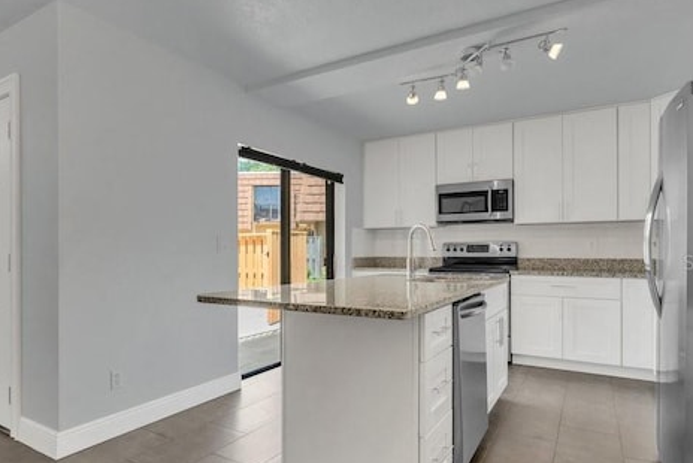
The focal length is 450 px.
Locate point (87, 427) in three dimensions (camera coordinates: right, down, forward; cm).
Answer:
(-143, 108, 229)

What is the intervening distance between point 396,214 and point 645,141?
234cm

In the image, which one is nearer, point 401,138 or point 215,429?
point 215,429

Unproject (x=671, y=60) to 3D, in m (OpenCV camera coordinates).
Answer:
(2.16, -1.14, 3.42)

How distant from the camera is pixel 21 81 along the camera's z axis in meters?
2.44

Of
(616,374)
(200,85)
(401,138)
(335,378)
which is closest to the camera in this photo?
(335,378)

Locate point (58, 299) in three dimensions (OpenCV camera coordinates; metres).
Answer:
(-1.51, 0.36, 2.21)

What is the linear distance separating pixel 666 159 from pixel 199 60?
2.73 metres

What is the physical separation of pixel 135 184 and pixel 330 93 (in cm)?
173

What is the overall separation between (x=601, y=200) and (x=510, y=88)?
4.83ft

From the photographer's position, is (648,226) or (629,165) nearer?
(648,226)

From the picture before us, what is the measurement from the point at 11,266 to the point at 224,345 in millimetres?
1504

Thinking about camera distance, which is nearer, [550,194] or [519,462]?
[519,462]

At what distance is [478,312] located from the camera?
237cm

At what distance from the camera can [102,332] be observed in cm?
242

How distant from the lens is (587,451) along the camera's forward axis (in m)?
2.57

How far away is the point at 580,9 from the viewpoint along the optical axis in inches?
99.3

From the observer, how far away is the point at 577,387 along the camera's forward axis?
3.84m

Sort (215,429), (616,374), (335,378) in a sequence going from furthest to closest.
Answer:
(616,374), (215,429), (335,378)

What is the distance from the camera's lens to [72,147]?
7.63 feet

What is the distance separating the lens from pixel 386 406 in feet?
5.66

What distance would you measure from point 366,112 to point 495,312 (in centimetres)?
237

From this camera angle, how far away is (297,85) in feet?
11.4
